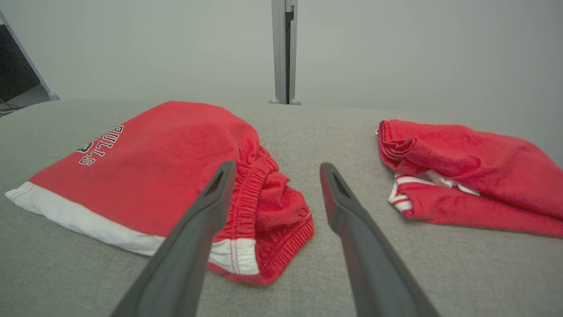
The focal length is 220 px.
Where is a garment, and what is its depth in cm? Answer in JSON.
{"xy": [118, 192], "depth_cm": 19.7}
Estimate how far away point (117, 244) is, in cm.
18.2
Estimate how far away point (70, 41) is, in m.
0.712
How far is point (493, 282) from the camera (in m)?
0.158
